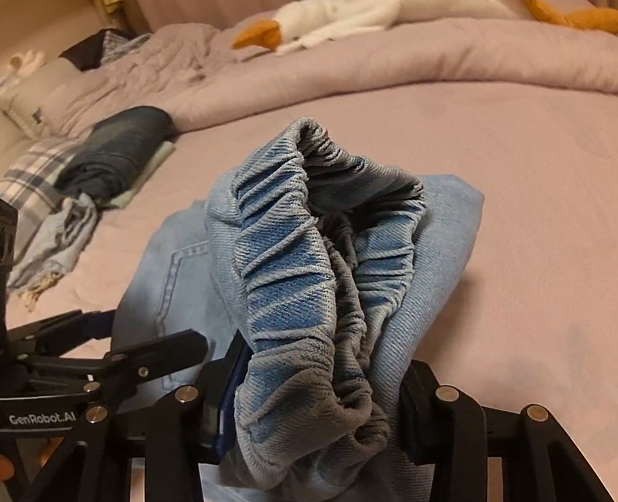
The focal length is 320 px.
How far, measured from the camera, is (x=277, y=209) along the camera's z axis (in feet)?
0.276

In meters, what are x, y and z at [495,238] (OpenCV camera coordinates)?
(0.140, -0.010, 0.209)

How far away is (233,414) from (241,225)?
5.3 cm

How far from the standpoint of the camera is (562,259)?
174 mm

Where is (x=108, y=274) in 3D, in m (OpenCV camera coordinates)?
(-0.266, 0.031, 0.357)

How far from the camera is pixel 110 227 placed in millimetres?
451

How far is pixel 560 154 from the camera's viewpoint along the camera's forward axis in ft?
0.773

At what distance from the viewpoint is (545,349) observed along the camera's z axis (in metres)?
0.143

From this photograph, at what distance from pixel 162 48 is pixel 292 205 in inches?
49.71

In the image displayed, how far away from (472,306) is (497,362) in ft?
0.138

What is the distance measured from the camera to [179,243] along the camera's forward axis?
0.204m

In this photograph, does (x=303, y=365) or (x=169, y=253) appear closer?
(x=303, y=365)

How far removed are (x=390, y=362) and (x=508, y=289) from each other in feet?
0.449

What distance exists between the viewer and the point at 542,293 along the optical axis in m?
0.166

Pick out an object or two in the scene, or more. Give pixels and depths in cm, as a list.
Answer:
- gathered waistband (296, 271): 8.2 cm

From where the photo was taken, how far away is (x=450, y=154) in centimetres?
28.8

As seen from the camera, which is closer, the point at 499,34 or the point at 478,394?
the point at 478,394

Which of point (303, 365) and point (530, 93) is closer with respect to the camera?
point (303, 365)
